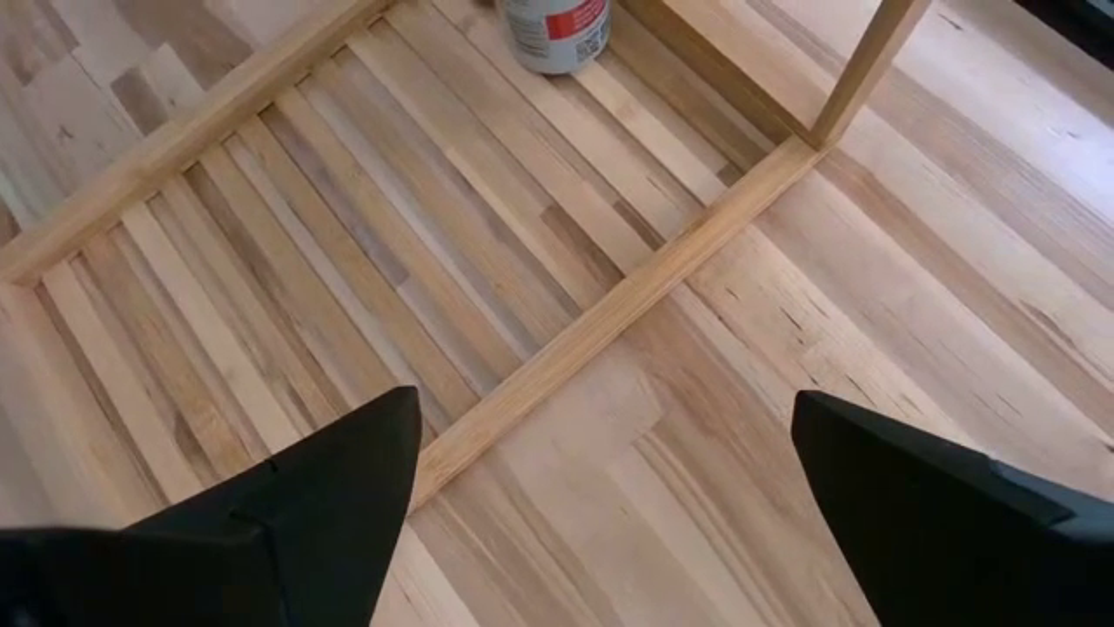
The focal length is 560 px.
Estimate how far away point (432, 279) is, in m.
0.291
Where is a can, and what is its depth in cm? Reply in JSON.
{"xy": [559, 28], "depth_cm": 27.2}
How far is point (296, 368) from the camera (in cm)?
28.7
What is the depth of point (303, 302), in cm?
29.5
